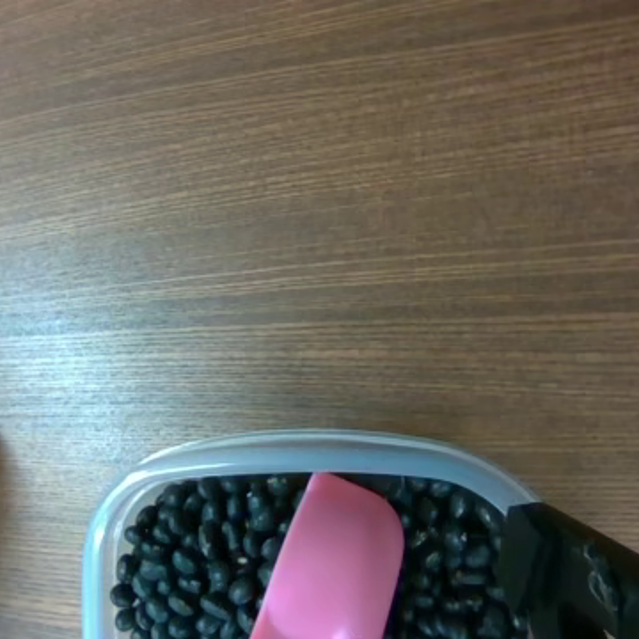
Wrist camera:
the pink scoop at [329, 593] horizontal offset from tool tip:
1.0 inches to the right
the bowl at [286, 451] horizontal offset from tool tip:
0.6 inches to the right
fingertip plane to the bowl at [286, 451]:
3.2 inches
